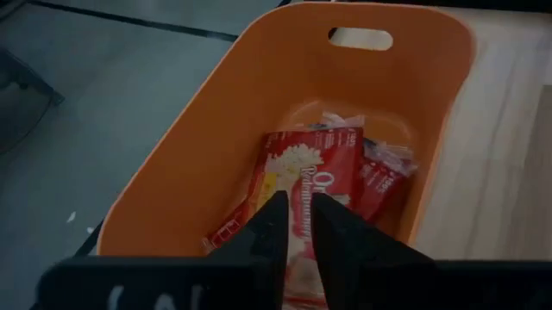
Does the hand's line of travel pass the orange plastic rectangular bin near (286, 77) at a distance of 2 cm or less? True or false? false
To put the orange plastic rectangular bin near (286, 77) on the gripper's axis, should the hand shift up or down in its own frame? up
